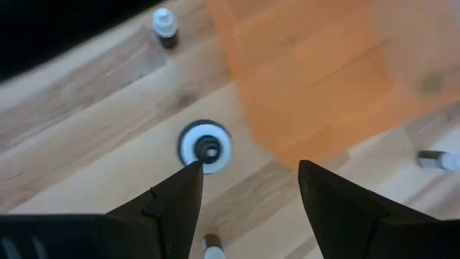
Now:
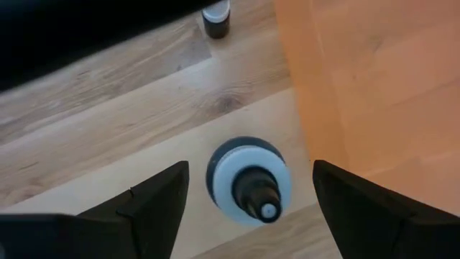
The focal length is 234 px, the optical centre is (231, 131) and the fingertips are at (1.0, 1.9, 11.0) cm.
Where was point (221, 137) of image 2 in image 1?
[182, 126]
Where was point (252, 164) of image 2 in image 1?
[203, 136]
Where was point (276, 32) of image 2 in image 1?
[216, 38]
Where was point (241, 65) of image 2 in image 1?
[191, 68]
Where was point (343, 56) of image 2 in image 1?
[269, 53]
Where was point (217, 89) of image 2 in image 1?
[175, 89]
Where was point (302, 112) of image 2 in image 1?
[243, 99]
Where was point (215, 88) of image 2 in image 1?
[173, 88]
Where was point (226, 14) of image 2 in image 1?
[175, 30]
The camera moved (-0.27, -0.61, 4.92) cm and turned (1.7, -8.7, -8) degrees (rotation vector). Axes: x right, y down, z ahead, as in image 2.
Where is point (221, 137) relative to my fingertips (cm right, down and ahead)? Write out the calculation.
Same point in image 1: (182, 126)
Lens distortion: small
Without the rotation = (182, 126) rotated by (-1.7, 8.7, 8) degrees = (219, 129)
Parallax in y = 129 - 137 = -8 px, too small to triangulate
Depth: about 17.4 cm
Right of the camera = (x - centre x) * depth / focal length = (221 - 231) * 17.4 / 234 = -0.7 cm
Down from the camera = (y - centre y) * depth / focal length = (137 - 131) * 17.4 / 234 = 0.4 cm
From the fingertips = (right, down, depth) - fingertips = (-0.7, 0.4, 17.4) - (1.0, 1.9, 11.0) = (-1.7, -1.5, 6.4) cm
Between the fingers? no
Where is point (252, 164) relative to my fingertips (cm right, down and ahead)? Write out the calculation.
Same point in image 1: (203, 136)
Lens distortion: small
Without the rotation = (203, 136) rotated by (-1.7, 8.7, 8) degrees = (238, 141)
Parallax in y = 141 - 164 = -23 px
Pixels from centre = 141 - 131 = 10 px
Depth = (focal length * move down - pixels from centre * move ahead) / parallax = (234 * (-0.61) - 10 * 4.92) / (-23) = (-142.74 - 49.2) / (-23) = -191.94 / (-23) = 8.3 cm
Right of the camera = (x - centre x) * depth / focal length = (252 - 231) * 8.3 / 234 = 0.7 cm
Down from the camera = (y - centre y) * depth / focal length = (164 - 131) * 8.3 / 234 = 1.2 cm
From the fingertips = (right, down, depth) - fingertips = (0.7, 1.2, 8.3) - (1.0, 1.9, 11.0) = (-0.3, -0.7, -2.7) cm
Between the fingers? maybe
